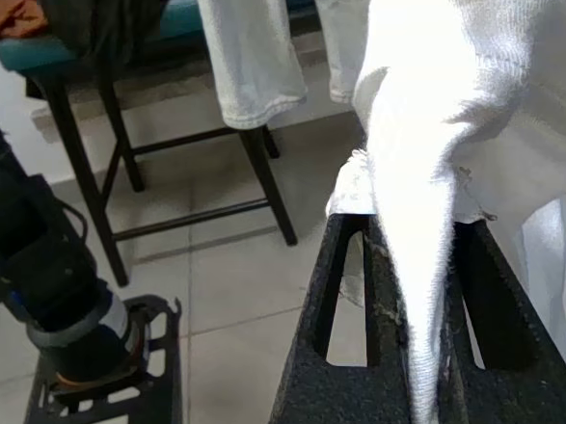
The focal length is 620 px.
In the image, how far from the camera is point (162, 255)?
1581mm

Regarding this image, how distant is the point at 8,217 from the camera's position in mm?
510

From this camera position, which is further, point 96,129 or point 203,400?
point 96,129

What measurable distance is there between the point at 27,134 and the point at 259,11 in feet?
3.171

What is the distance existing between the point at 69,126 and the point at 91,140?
1.454 feet

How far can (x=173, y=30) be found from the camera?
1.139 m

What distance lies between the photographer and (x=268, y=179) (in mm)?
1401

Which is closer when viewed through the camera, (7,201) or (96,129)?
(7,201)

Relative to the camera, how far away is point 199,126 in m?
1.748

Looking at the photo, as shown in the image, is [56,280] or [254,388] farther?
[254,388]

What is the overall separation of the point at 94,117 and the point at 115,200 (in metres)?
0.243

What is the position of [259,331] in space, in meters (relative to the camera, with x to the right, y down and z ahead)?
(-0.044, 0.246, 1.315)

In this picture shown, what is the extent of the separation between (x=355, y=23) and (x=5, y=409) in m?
1.029

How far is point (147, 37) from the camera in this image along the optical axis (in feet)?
3.708

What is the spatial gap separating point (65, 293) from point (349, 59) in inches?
26.24

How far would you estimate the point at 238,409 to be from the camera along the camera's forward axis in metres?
1.178

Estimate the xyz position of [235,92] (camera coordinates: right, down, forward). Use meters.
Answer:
(-0.075, -0.199, 1.048)

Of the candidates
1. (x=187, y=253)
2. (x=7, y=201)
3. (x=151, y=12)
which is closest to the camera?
(x=7, y=201)

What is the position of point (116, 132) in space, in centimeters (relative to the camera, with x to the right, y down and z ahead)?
(-42.6, -20.8, 167.4)

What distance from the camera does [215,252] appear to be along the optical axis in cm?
154.6

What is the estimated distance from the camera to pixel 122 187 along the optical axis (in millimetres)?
1838

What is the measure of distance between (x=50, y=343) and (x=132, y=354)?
3.12 inches

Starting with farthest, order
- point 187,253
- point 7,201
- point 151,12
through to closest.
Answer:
point 187,253 → point 151,12 → point 7,201
